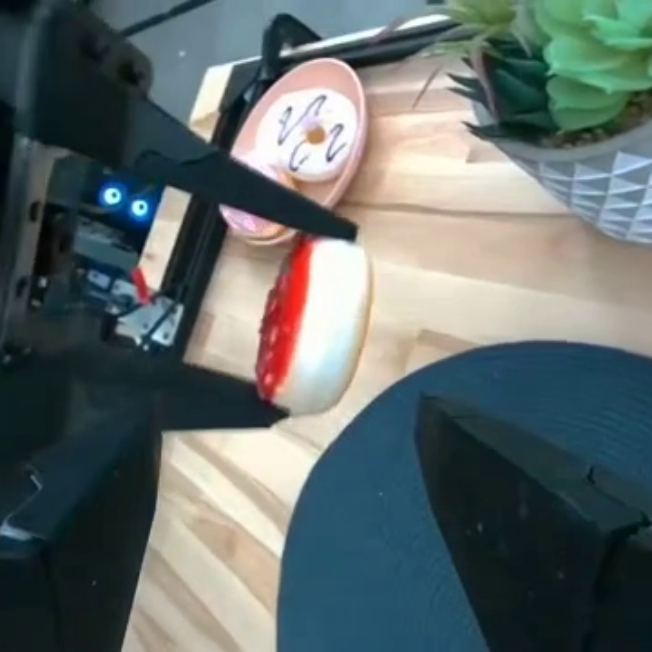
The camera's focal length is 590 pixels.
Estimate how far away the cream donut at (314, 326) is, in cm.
13.7
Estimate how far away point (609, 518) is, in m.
0.06
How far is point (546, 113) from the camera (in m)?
0.25
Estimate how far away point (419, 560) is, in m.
0.40
